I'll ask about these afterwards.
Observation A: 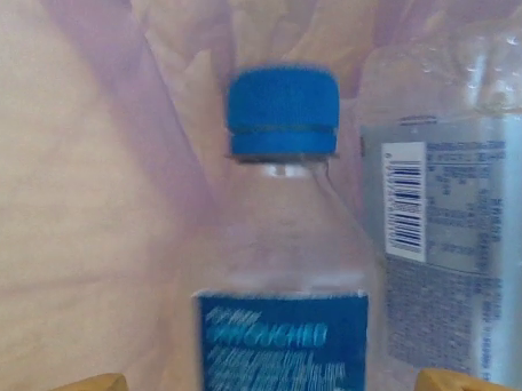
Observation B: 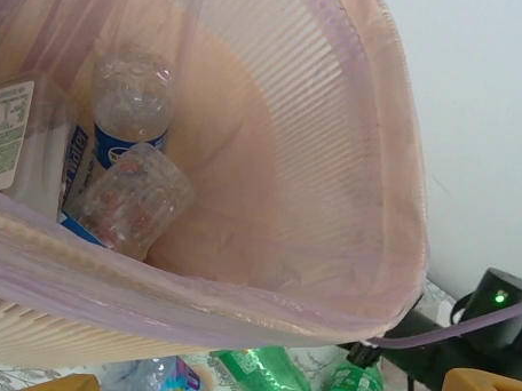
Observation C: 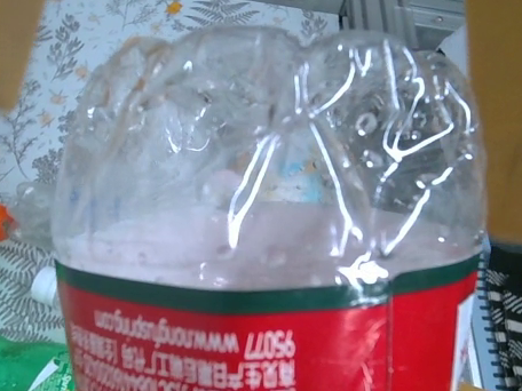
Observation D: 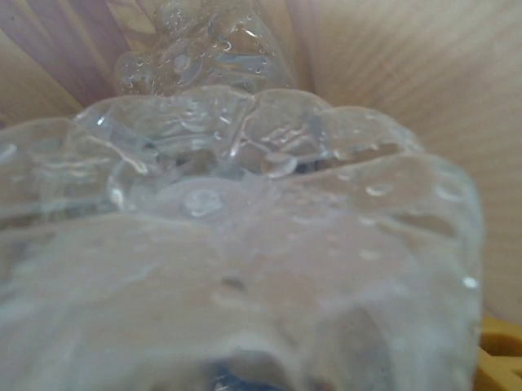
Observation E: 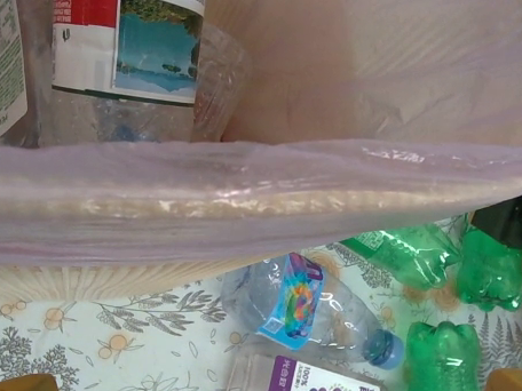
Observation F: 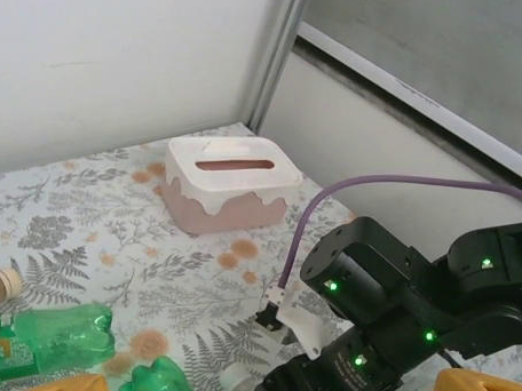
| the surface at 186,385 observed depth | 16.3 inches |
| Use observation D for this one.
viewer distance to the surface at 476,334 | 2.8 inches |
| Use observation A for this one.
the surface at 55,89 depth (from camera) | 8.8 inches |
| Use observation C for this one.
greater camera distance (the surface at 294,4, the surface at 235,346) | the surface at 294,4 |
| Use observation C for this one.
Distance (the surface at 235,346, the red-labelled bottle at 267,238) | 0.5 inches |
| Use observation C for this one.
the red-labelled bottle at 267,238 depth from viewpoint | 1.9 inches |
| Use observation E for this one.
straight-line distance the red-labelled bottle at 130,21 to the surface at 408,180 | 5.3 inches |
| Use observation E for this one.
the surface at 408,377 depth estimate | 15.2 inches |
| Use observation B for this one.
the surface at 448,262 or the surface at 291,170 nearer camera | the surface at 291,170 |
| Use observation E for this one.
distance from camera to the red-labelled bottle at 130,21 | 6.5 inches |
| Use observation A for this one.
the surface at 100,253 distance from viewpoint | 8.5 inches |
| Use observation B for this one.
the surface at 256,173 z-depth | 12.7 inches |
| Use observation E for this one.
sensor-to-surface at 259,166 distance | 2.5 inches |
